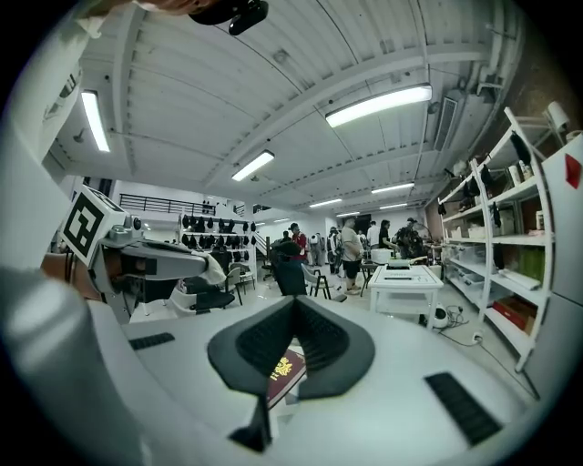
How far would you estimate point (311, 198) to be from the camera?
16.141ft

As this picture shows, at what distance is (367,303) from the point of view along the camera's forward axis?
2.167m

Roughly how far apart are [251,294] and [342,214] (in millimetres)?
4014

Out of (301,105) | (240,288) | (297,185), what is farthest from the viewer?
(297,185)

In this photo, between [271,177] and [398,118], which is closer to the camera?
[398,118]

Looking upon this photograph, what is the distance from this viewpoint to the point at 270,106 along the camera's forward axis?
142.3 cm

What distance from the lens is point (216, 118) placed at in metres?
1.473

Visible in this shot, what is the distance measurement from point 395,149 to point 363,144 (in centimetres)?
74.8

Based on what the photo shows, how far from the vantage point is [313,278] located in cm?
212.2

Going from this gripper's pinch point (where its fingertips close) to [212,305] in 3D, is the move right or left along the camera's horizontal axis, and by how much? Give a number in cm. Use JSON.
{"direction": "left", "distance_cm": 98.0}

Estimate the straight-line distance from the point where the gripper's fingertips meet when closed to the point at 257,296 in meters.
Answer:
3.253

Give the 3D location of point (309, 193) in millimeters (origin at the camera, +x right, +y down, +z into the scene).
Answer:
(449, -1281, 4742)

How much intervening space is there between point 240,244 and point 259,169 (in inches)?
81.56

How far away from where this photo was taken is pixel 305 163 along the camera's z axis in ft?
9.670

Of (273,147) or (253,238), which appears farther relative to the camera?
(253,238)

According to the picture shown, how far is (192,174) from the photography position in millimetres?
2816

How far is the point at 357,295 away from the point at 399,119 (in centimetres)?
330.8

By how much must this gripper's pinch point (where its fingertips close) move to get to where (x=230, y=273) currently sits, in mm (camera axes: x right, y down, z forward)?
(-998, 621, 1828)

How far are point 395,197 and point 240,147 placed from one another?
4.960 metres

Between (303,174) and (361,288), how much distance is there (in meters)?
3.183

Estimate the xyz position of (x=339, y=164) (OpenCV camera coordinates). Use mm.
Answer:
(1008, -1544, 2986)

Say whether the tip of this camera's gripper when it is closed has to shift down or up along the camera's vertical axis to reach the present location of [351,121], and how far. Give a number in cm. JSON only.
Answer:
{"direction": "up", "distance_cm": 170.1}

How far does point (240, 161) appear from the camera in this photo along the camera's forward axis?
2.637 metres

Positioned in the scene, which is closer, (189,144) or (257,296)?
(189,144)

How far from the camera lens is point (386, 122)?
5.217 ft

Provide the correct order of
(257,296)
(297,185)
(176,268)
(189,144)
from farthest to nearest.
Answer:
1. (297,185)
2. (257,296)
3. (189,144)
4. (176,268)

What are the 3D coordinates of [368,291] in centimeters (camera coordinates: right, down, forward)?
(159.3, 137.9, 269.1)
